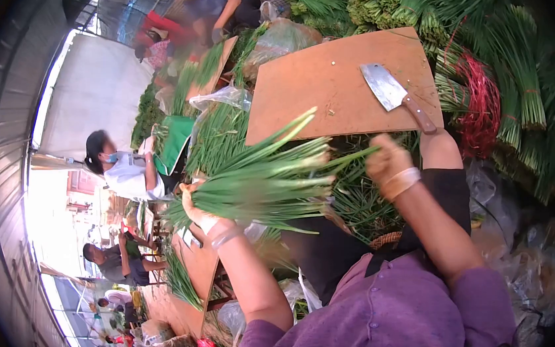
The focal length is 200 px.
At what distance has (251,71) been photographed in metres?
1.097

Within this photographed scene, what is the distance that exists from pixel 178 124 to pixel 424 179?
1.376 meters

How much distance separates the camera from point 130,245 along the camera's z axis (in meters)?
1.516

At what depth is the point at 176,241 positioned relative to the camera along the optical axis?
3.230 feet

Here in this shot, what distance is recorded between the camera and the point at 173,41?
192.7 centimetres

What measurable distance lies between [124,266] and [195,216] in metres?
1.762

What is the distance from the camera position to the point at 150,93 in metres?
2.489

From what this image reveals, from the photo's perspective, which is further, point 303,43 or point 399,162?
point 303,43

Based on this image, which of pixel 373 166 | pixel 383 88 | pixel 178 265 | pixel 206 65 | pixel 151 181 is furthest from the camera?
pixel 206 65

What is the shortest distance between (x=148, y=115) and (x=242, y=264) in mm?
2953

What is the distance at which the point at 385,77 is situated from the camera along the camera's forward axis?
18.56 inches

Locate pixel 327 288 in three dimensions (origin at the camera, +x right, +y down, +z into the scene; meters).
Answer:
(0.131, 0.306, 0.465)

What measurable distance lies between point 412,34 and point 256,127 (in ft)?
2.130

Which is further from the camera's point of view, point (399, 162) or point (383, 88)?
point (383, 88)

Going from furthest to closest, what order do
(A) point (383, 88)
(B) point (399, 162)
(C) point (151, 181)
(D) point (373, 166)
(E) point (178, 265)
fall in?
(C) point (151, 181) → (E) point (178, 265) → (A) point (383, 88) → (D) point (373, 166) → (B) point (399, 162)

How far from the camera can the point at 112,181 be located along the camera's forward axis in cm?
91.5

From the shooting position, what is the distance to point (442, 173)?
1.231 ft

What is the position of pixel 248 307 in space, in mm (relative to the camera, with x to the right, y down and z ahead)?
(-56, 250, 318)

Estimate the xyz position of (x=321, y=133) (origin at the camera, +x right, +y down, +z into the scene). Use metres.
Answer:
(0.129, -0.117, 0.582)

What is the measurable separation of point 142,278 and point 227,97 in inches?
74.65

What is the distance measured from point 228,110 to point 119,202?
3.038 m

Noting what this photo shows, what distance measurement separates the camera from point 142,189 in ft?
3.383

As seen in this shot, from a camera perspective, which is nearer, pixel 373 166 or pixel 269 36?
pixel 373 166
